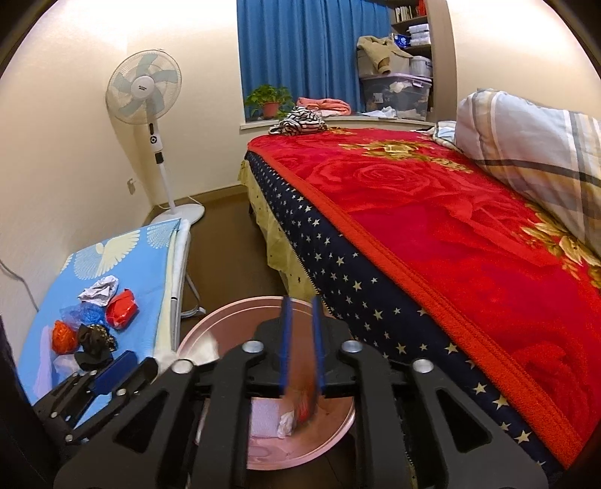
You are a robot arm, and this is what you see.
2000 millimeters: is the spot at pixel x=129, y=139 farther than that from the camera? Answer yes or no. No
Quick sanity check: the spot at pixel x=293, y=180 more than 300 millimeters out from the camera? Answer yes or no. Yes
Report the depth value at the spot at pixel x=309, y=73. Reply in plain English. Depth: 1798 millimeters.
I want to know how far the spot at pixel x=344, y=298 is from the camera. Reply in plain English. 270 millimeters, roughly.
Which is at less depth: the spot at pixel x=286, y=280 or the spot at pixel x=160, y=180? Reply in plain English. I'd say the spot at pixel x=286, y=280.
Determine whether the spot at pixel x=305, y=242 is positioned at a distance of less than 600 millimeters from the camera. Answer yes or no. Yes
